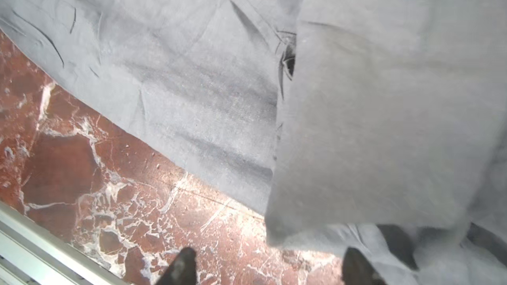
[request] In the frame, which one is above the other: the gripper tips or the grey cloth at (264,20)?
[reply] The grey cloth at (264,20) appears above the gripper tips in the frame.
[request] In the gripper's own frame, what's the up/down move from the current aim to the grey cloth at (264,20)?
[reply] The up/down offset of the grey cloth at (264,20) from the tool axis, in the gripper's frame, is 51 mm up.
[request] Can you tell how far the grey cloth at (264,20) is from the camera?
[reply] The distance between the lens and the grey cloth at (264,20) is 205 mm.
